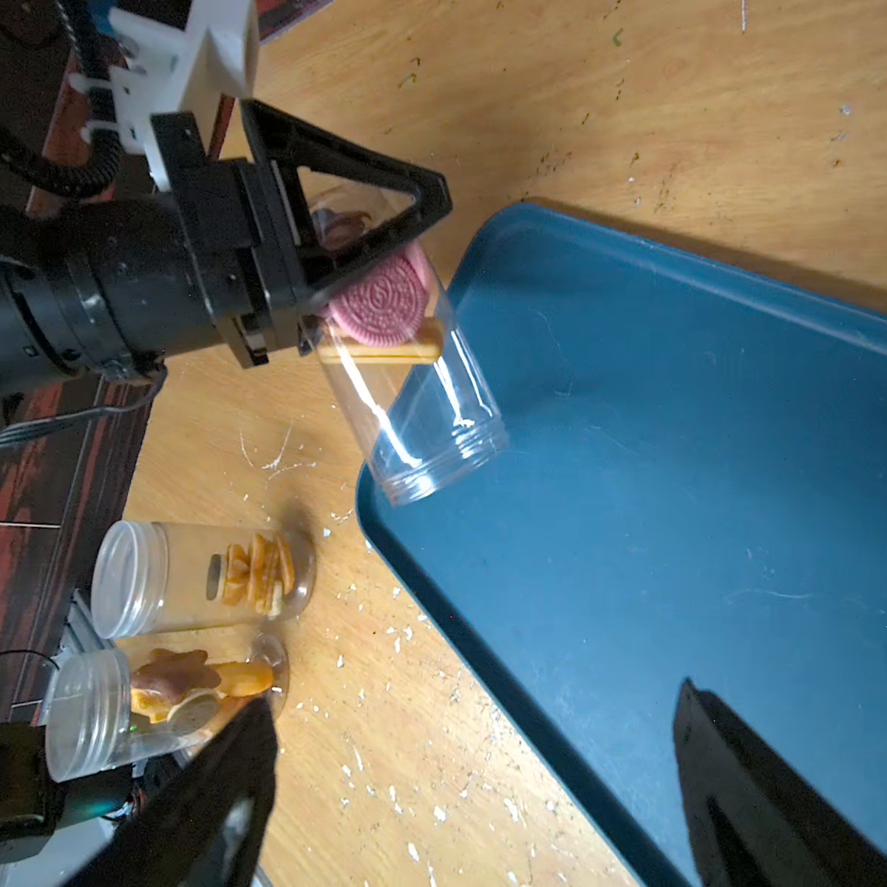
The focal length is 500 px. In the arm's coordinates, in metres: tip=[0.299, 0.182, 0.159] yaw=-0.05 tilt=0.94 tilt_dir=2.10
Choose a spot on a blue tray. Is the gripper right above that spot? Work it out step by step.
Blue tray: pixel (808, 506)
Going straight down, the gripper lands at: (684, 653)
Error right in the image ≈ 0.051 m
Error up in the image ≈ 0.053 m
Image right, in the arm's axes = (cos(yaw), sin(yaw)) = (cos(-0.05), sin(-0.05)) = (0.999, -0.050)
Image up, in the arm's axes = (-sin(yaw), cos(yaw)) = (0.050, 0.999)
Move = error right × image right + error up × image up = 0.051 × (0.999, -0.050) + 0.053 × (0.050, 0.999) = (0.054, 0.050) m
Goal = tip + move = (0.299, 0.182) + (0.054, 0.050) = (0.353, 0.232) m
Distance to move = √(0.054² + 0.050²) = 0.074 m
Lined up (within 0.02 m)? 0.074 ≥ 0.02, so no
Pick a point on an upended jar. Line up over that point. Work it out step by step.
Upended jar: pixel (182, 577)
Going straight down, the gripper lands at: (684, 653)
Error right in the image ≈ -0.262 m
Error up in the image ≈ 0.028 m
Image right, in the arm's axes = (cos(yaw), sin(yaw)) = (cos(-0.05), sin(-0.05)) = (0.999, -0.050)
Image up, in the arm's axes = (-sin(yaw), cos(yaw)) = (0.050, 0.999)
Move = error right × image right + error up × image up = -0.262 × (0.999, -0.050) + 0.028 × (0.050, 0.999) = (-0.260, 0.041) m
Goal = tip + move = (0.299, 0.182) + (-0.260, 0.041) = (0.039, 0.223) m
Distance to move = √((-0.260)² + 0.041²) = 0.263 m
Lined up before moving (within 0.02 m)? 0.263 ≥ 0.02, so no
